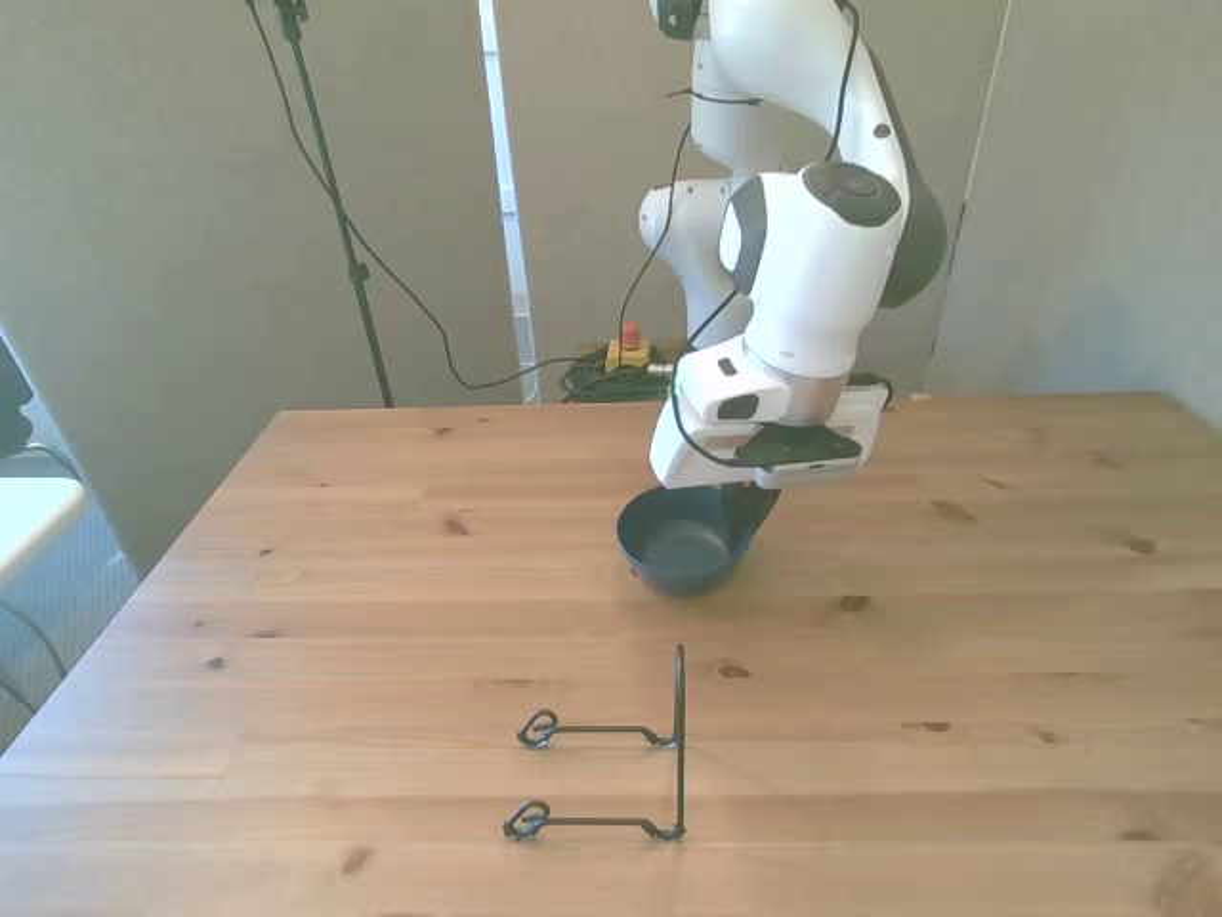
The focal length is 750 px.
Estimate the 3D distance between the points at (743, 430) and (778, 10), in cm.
36.2
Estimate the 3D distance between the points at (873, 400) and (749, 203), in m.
0.196
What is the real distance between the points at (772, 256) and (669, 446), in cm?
16.2
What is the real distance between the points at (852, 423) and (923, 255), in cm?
14.2
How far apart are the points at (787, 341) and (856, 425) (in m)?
0.136
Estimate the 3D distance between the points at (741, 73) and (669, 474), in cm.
37.6
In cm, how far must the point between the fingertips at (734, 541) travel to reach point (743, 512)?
5.2
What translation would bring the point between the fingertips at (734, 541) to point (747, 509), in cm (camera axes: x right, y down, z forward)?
0.5, -3.4, -4.4
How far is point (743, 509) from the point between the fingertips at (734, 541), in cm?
5.7
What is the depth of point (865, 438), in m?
0.646
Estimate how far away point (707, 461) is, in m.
0.610
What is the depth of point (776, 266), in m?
0.518
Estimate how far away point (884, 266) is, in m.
0.505
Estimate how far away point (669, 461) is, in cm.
59.5
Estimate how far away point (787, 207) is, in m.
0.505
